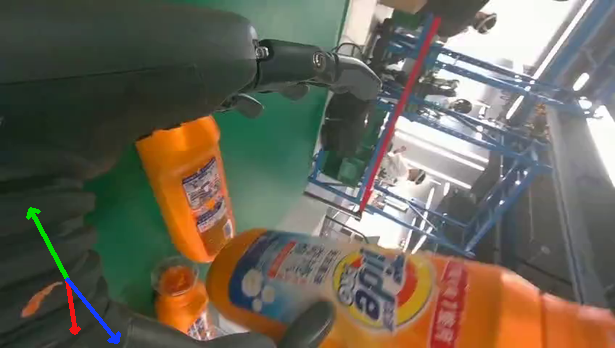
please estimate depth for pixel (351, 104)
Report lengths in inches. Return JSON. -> {"value_in": 37.3}
